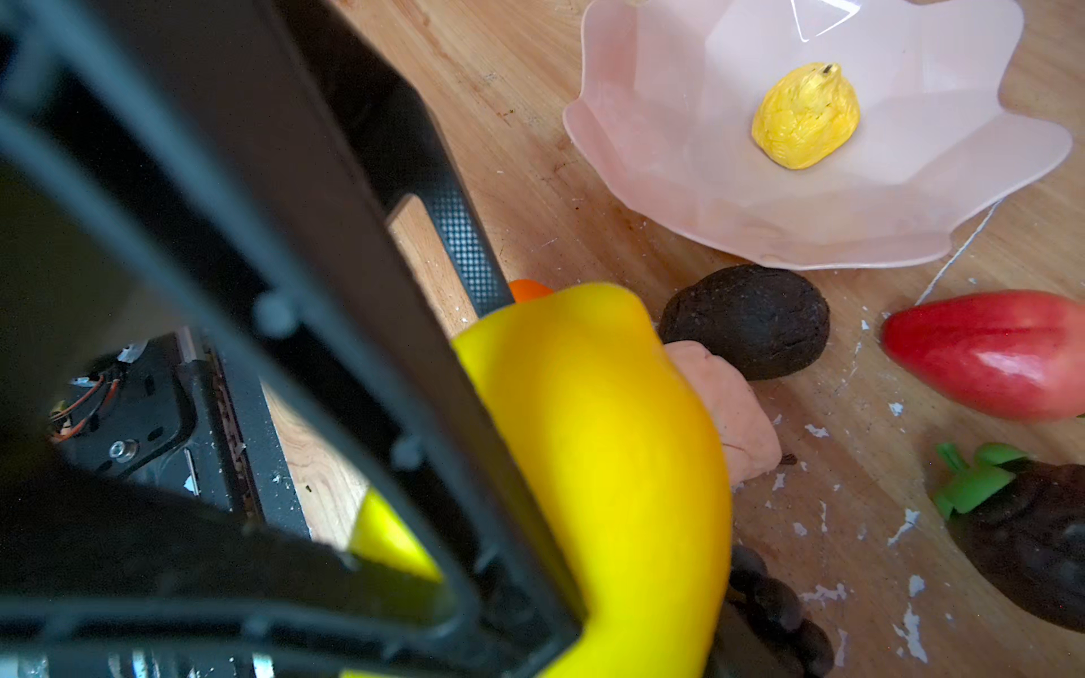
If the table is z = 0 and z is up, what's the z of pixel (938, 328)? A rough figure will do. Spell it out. Three centimetres
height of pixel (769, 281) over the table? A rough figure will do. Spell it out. Five centimetres
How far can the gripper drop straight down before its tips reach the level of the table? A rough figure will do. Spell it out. Thirteen centimetres
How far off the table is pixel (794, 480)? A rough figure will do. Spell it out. Zero centimetres
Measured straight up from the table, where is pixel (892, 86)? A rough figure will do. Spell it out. Three centimetres
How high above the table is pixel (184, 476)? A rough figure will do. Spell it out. Zero centimetres
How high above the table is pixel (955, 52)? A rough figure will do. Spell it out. Five centimetres
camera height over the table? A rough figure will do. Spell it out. Twenty-three centimetres
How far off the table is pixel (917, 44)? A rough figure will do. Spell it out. Four centimetres
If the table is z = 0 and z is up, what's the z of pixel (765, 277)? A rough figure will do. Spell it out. Five centimetres
